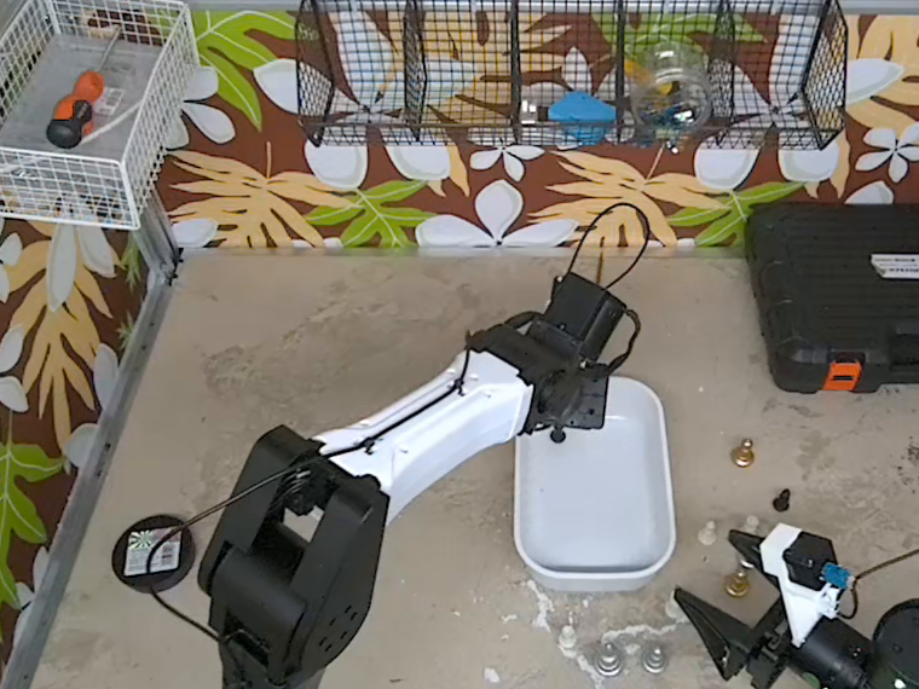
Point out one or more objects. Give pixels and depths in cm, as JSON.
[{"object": "black tool case", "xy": [882, 296], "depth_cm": 110.7}]
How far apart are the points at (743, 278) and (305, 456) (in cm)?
80.4
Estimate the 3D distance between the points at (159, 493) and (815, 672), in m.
0.72
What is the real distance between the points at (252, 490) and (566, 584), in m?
0.47
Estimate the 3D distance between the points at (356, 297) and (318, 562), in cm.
71.0
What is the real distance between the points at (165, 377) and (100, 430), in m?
0.10
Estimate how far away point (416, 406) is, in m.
0.60
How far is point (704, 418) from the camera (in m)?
1.07
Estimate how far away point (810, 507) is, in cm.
98.8
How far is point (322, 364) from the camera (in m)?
1.12
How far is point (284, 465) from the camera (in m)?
0.53
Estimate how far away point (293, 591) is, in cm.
52.0
